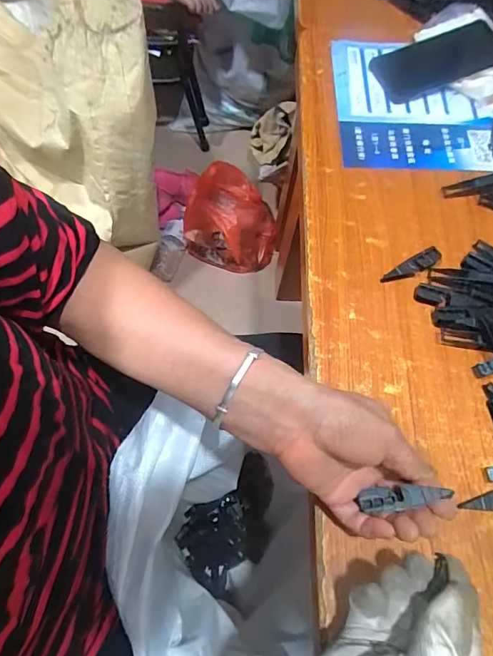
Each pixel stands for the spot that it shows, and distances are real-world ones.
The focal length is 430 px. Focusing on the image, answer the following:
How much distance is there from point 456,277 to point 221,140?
97.8 cm

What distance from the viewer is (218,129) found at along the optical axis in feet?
4.18

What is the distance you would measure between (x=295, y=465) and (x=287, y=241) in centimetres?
79.0

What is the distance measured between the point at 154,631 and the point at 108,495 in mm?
125

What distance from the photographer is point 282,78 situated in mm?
1000

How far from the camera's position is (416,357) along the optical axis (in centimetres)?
40.9

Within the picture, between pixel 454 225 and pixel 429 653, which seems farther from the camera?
pixel 454 225

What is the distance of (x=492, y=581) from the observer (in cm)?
34.3

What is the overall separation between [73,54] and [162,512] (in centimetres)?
64.5

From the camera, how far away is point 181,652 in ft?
1.35

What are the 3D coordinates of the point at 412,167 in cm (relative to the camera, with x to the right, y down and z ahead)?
(18.9, -18.4, 50.1)

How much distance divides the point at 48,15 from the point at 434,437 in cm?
99.9

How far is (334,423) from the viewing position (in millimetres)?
279

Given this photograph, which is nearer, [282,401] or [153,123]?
[282,401]

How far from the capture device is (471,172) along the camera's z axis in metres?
0.49

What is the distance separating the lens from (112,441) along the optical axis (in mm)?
428

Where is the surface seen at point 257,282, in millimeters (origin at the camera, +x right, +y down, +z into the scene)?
(25, -114, 1073)

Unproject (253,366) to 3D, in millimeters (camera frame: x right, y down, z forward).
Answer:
(5, 27, 299)

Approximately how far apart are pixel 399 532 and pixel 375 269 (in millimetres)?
245

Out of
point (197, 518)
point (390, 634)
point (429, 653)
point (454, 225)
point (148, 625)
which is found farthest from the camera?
point (197, 518)

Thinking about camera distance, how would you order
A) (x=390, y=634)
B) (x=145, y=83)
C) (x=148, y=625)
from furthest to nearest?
(x=145, y=83)
(x=148, y=625)
(x=390, y=634)

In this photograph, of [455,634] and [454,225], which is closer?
[455,634]

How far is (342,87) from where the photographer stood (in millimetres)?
528
